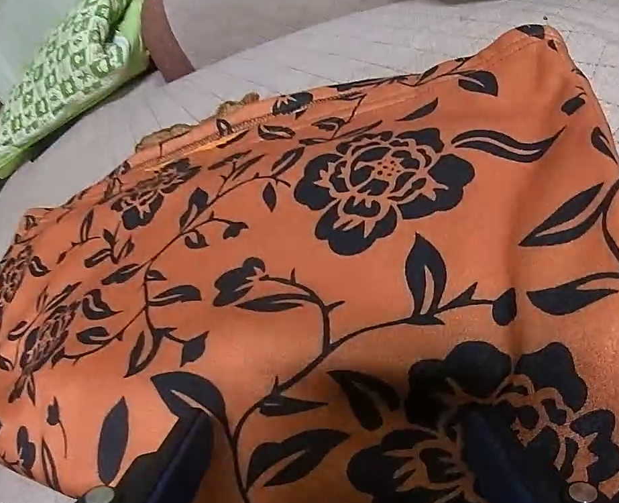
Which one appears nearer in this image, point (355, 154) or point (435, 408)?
point (435, 408)

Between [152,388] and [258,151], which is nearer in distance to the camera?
[152,388]

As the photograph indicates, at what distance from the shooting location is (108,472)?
116 millimetres

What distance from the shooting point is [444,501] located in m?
0.083

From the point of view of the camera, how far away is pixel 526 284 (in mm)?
102

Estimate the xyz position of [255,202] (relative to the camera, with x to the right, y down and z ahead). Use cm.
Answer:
(-2.4, -2.2, 18.0)

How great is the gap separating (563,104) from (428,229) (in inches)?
3.33

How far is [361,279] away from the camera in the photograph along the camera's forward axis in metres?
0.127

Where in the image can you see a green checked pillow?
(74, 62)

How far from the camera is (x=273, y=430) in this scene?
0.106 m

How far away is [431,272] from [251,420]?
0.068 meters

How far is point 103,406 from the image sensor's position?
12.9 cm

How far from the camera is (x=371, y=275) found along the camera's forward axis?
12.7 cm

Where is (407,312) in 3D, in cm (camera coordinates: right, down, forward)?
(2.7, 1.7, 11.3)

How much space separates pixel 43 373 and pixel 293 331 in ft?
0.415

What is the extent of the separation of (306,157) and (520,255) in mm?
107

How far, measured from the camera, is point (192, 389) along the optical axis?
4.71 inches

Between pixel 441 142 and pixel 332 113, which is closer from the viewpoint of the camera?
pixel 441 142
